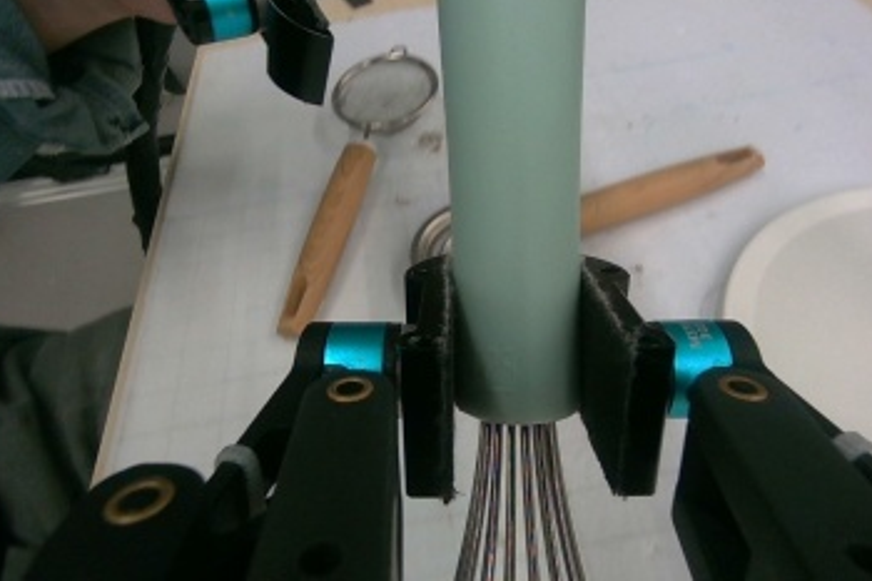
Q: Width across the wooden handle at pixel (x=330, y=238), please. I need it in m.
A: ~0.021 m
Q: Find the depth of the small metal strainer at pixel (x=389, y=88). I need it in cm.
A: ~38.8 cm
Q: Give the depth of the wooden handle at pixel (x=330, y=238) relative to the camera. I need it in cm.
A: ~27.9 cm
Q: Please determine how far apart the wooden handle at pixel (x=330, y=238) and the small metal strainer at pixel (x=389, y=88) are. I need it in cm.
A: ~16.1 cm
